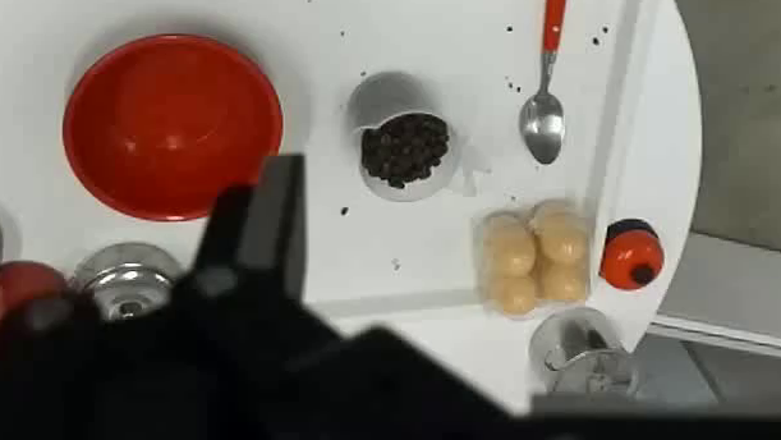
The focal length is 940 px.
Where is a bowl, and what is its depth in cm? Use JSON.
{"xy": [173, 118], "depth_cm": 75.2}
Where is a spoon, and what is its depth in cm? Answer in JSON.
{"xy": [542, 108], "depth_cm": 82.6}
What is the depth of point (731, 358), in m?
1.622
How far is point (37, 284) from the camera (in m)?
0.785
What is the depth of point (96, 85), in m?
0.709
